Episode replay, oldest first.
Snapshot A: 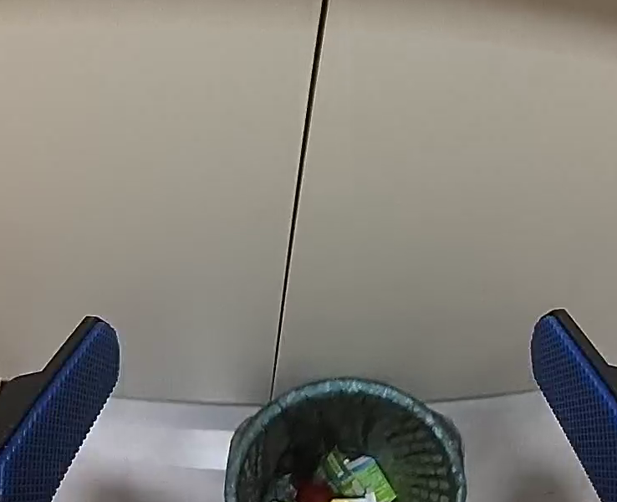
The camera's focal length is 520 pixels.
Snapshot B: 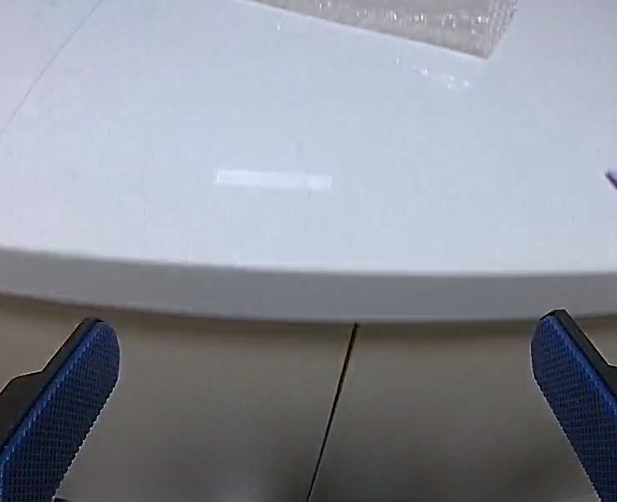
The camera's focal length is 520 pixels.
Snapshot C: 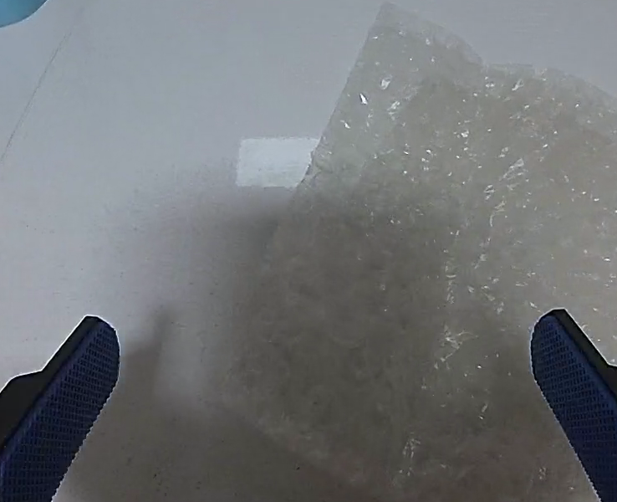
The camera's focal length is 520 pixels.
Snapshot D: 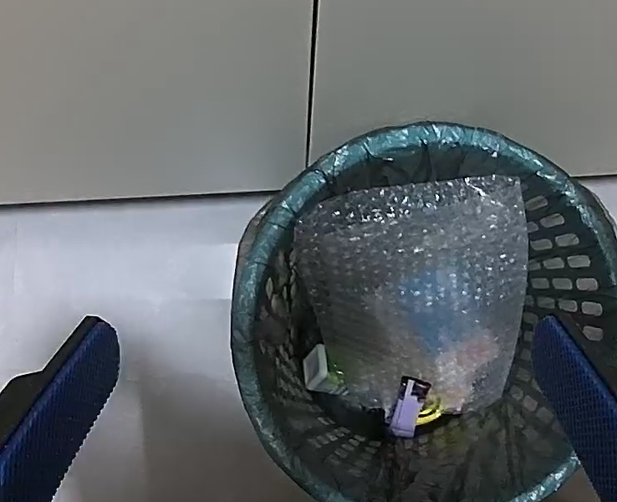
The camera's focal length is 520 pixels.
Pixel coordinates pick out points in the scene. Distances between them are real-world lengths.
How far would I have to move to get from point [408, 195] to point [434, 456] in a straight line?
231 mm

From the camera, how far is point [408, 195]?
342 mm

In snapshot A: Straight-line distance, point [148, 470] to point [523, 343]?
613 mm

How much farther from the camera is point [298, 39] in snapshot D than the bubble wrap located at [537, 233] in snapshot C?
88 mm

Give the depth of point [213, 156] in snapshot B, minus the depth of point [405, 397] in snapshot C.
112 mm

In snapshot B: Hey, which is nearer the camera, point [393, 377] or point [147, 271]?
point [147, 271]

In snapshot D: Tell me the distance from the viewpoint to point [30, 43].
231 mm

